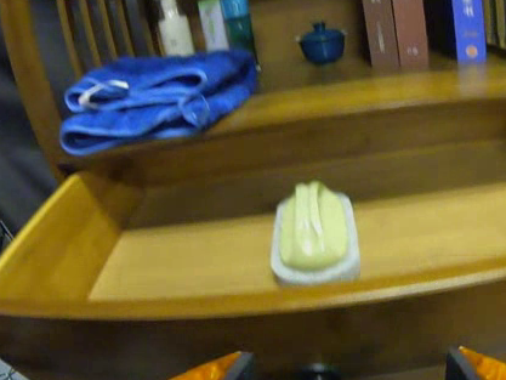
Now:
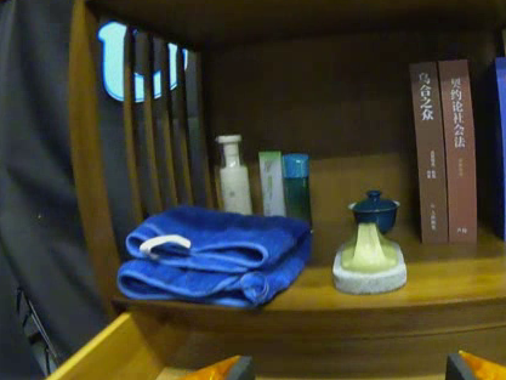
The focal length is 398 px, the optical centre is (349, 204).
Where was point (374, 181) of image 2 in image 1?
[318, 16]
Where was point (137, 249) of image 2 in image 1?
[76, 103]
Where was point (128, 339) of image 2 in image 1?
[78, 202]
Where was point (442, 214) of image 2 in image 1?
[390, 34]
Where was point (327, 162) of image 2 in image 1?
[269, 4]
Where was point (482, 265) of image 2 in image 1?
[435, 77]
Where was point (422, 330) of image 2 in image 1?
[380, 154]
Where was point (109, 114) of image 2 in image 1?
[44, 9]
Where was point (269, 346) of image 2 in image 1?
[226, 186]
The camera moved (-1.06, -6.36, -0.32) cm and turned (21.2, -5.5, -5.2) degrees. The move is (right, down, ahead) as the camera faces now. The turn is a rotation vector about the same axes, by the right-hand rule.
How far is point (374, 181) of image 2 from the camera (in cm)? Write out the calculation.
Same point in image 1: (318, 16)
Lens distortion: too large to triangulate
Depth by eye ≈ 66.3 cm
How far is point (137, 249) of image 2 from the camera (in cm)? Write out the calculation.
Same point in image 1: (76, 103)
Lens distortion: too large to triangulate
Depth by eye ≈ 36.4 cm
